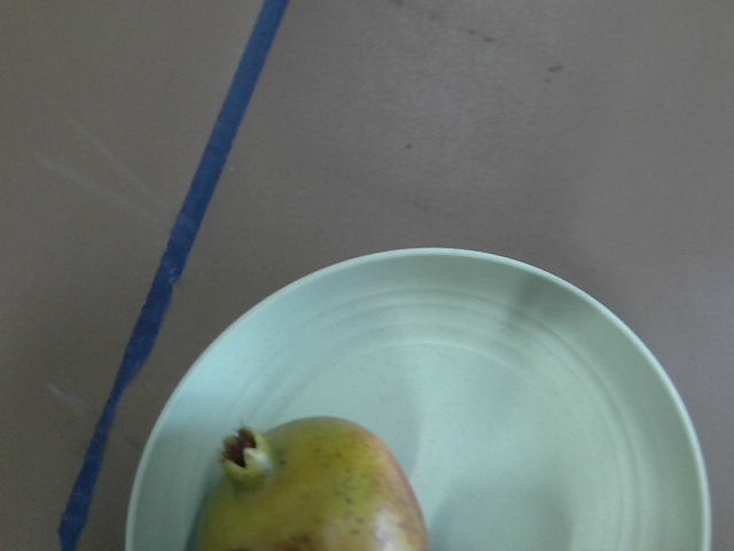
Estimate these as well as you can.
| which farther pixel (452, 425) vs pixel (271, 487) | pixel (452, 425) |
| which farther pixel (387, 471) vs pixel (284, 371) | pixel (284, 371) |
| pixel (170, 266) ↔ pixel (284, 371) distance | 66 millimeters |
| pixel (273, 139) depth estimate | 230 millimeters |
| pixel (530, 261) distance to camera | 238 millimeters |
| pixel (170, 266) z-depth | 226 millimeters |
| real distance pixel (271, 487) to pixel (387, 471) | 40 millimeters |
